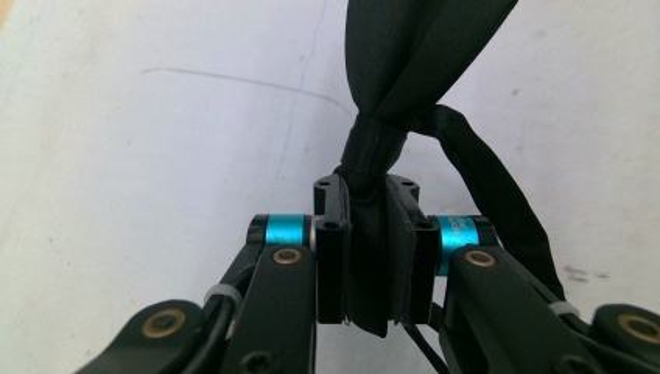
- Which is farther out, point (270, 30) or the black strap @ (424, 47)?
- Looks like point (270, 30).
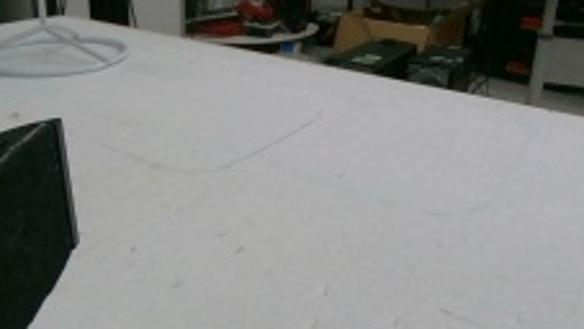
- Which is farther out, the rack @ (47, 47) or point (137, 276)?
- Looks like the rack @ (47, 47).
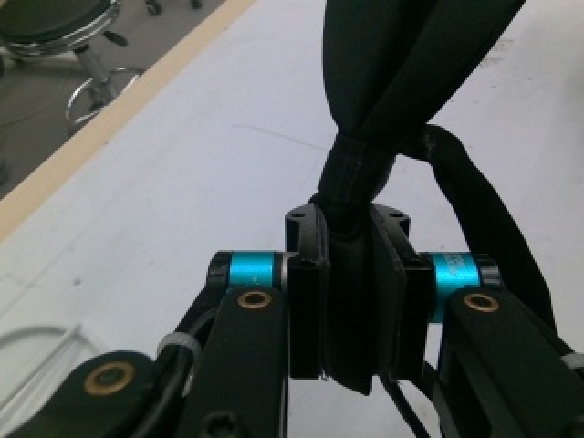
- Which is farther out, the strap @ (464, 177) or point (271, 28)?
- Looks like point (271, 28).
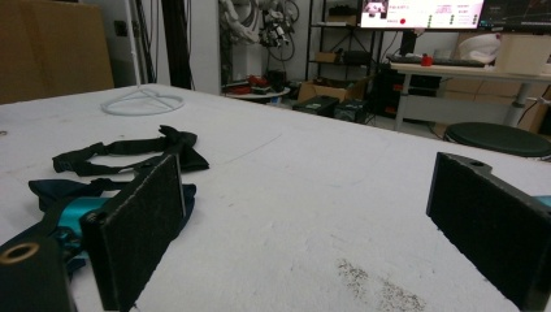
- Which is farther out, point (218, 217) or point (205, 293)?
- Looks like point (218, 217).
